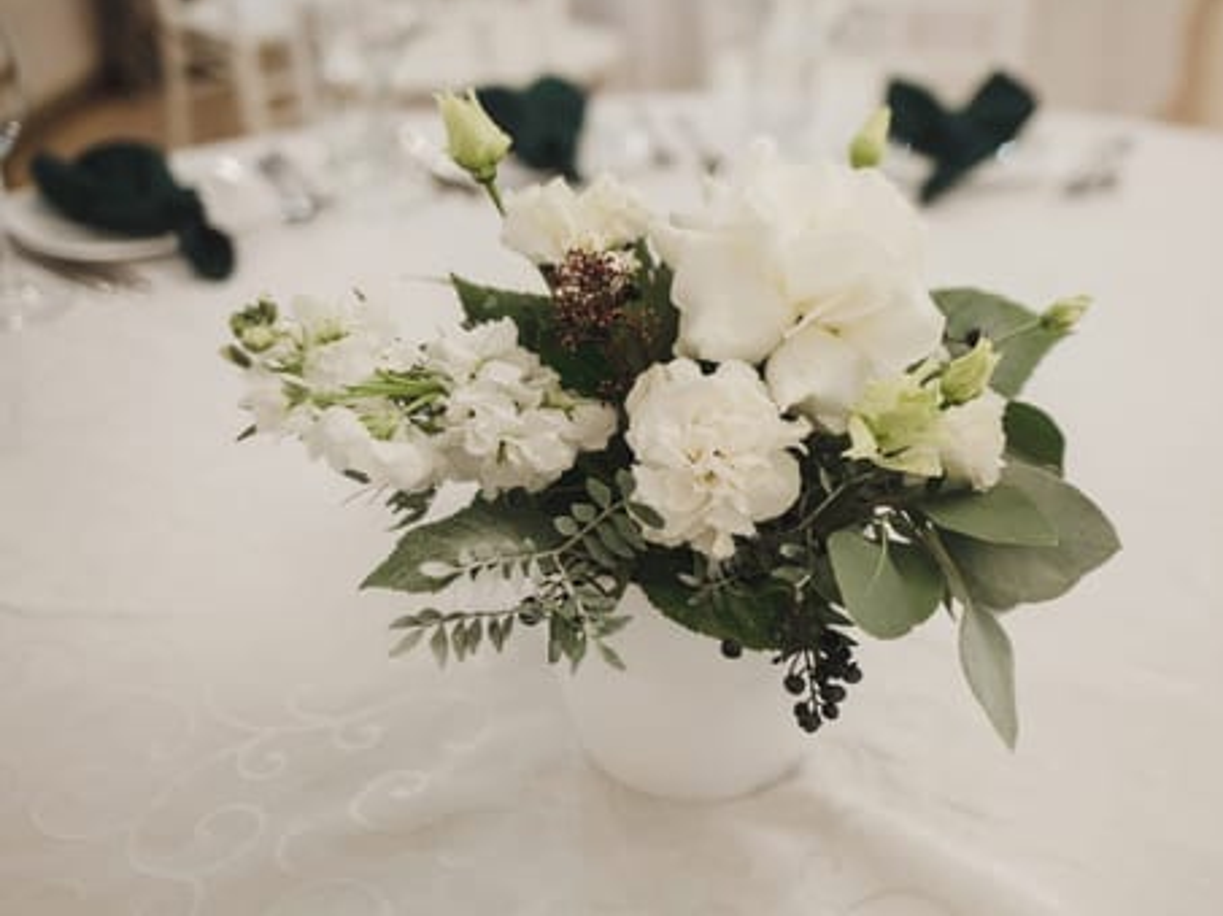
depth check: the white flower arrangement beyond the green folded napkin at [133, 201]? True or false?
false

Estimate the distance from the camera to the white ceramic vase. Give it in cm. No need to be exact. Spell it out.
one hundred one centimetres

depth of point [703, 231]
Give it in cm. No need to be exact. Spell it out.
ninety-two centimetres

I need to know which is nearer the camera, point [390, 387] or point [452, 255].
point [390, 387]

